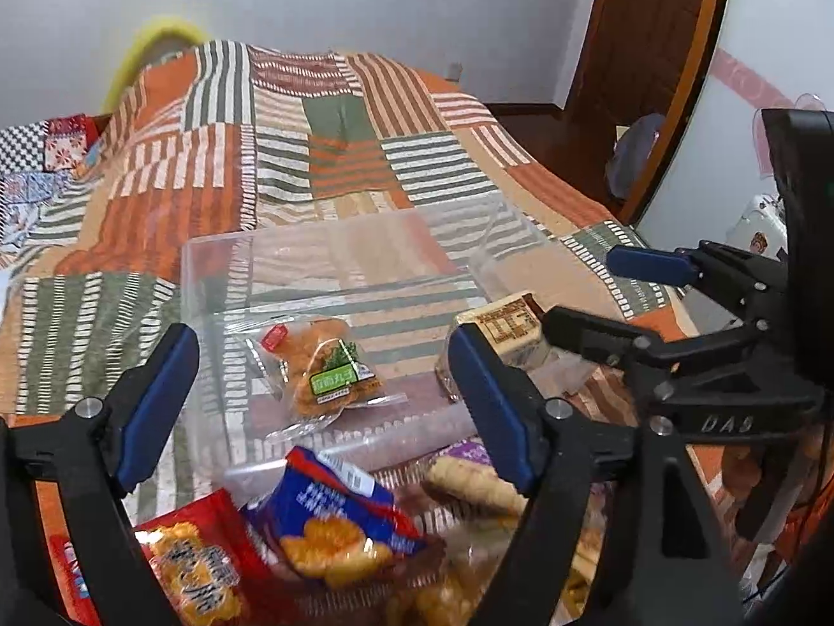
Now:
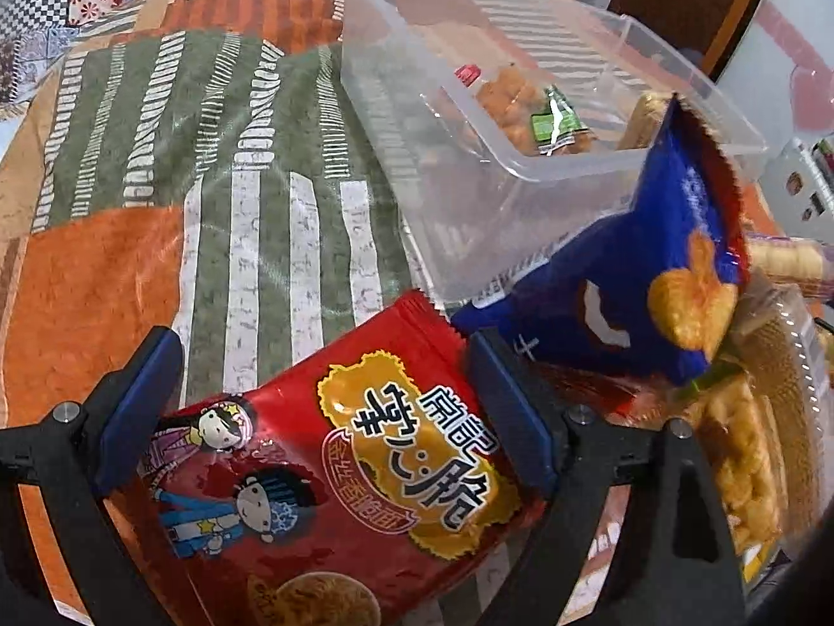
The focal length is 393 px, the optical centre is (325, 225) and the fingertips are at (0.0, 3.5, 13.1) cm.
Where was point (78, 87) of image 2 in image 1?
[35, 309]
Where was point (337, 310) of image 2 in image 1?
[185, 492]
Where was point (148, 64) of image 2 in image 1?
[78, 301]
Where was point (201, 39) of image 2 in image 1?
[111, 283]
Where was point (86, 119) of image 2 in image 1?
[42, 338]
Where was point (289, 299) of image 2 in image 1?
[157, 483]
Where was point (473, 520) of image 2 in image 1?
[212, 612]
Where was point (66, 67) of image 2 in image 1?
[25, 289]
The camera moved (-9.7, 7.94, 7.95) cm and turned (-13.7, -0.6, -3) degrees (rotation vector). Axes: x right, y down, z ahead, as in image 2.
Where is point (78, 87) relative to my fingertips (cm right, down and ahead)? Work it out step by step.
In image 1: (35, 309)
Lens distortion: too large to triangulate
Estimated depth ≈ 19.7 cm
Right of the camera ≈ -15.3 cm
Down from the camera ≈ -8.5 cm
Offset = (right, down, depth) - fingertips = (-15.3, -8.5, 19.7) - (0.0, 3.5, 13.1) = (-15.3, -12.0, 6.6) cm
Would the fingertips close on that exact spot? no
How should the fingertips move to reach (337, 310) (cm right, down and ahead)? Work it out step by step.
In image 1: (185, 492)
Lens distortion: too large to triangulate
Estimated depth ≈ 14.3 cm
Right of the camera = (x - centre x) × depth / focal length = (337 - 325) × 14.3 / 393 = 0.4 cm
Down from the camera = (y - centre y) × depth / focal length = (310 - 225) × 14.3 / 393 = 3.1 cm
Offset = (right, down, depth) - fingertips = (0.4, 3.1, 14.3) - (0.0, 3.5, 13.1) = (0.4, -0.4, 1.2) cm
Would the fingertips close on that exact spot? maybe
